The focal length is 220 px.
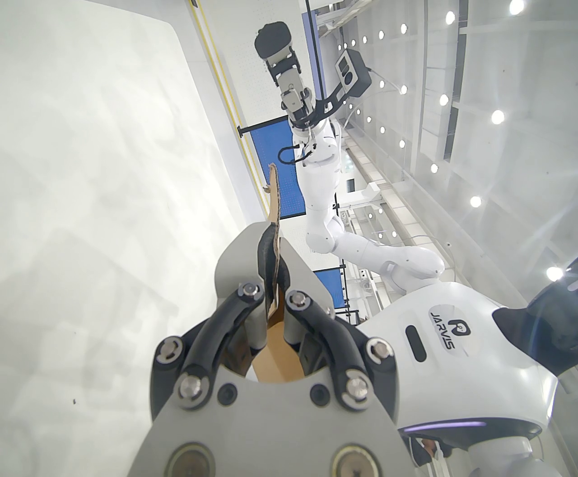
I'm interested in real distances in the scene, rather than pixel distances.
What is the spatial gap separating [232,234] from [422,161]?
19.582 ft

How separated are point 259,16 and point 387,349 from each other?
3.203 m

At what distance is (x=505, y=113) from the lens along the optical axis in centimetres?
297.8

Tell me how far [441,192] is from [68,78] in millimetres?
6021

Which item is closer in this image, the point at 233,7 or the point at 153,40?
the point at 153,40

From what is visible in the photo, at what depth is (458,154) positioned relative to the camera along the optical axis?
4079 millimetres

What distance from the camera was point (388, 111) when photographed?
18.599 feet

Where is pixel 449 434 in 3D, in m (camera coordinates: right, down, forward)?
(0.293, 0.325, 0.329)

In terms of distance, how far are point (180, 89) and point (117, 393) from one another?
570 mm

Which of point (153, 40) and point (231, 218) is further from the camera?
point (231, 218)

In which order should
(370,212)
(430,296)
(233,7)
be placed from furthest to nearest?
(370,212) > (233,7) > (430,296)

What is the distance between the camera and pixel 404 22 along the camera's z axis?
4132 mm

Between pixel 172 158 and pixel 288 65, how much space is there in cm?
26.5

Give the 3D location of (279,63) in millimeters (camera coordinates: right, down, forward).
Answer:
(5, -295, 346)

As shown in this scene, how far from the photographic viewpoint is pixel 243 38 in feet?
7.510

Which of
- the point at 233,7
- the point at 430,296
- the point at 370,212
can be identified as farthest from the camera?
the point at 370,212

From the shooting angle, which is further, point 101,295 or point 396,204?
point 396,204

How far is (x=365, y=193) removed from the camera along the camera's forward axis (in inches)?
252.60

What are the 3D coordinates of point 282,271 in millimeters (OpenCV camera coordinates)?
(3, 15, 110)

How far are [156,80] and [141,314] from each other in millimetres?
421

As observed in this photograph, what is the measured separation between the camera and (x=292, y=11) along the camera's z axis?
2086mm

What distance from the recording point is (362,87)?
33.3 cm

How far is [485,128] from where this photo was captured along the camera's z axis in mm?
3396
